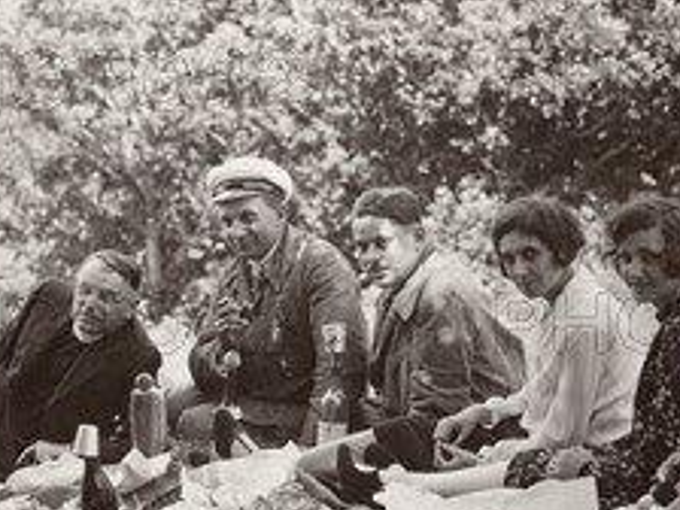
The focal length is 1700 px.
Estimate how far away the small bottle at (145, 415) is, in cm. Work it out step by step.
Edges: (148, 373), (147, 458)
Real span ≈ 39.9 cm
Span in pixels = √((148 - 147)² + (458 - 373)²) = 85 px
Depth = focal length · real span / span in pixels = 1700 · 39.9 / 85 = 798.0 cm
